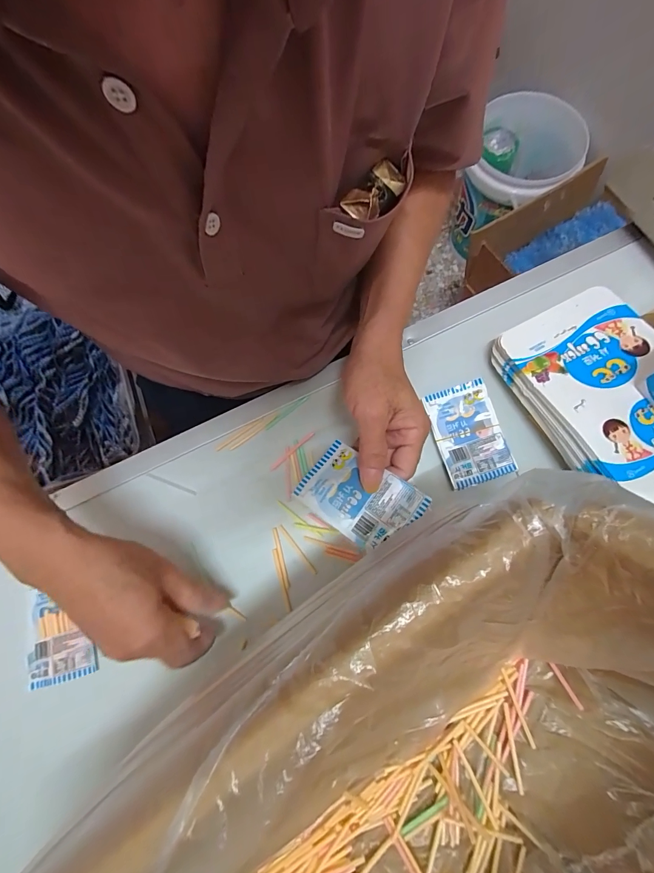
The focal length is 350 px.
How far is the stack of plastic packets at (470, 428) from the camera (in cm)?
37.3
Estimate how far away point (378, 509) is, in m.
0.29
